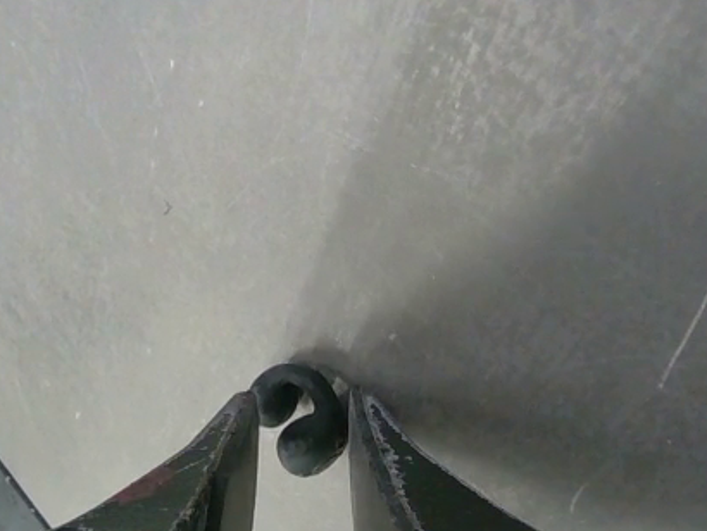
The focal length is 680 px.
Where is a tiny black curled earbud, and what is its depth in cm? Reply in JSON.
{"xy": [302, 421], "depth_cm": 15.5}
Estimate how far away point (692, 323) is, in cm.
9.9
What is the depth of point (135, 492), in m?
0.09
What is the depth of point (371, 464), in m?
0.10
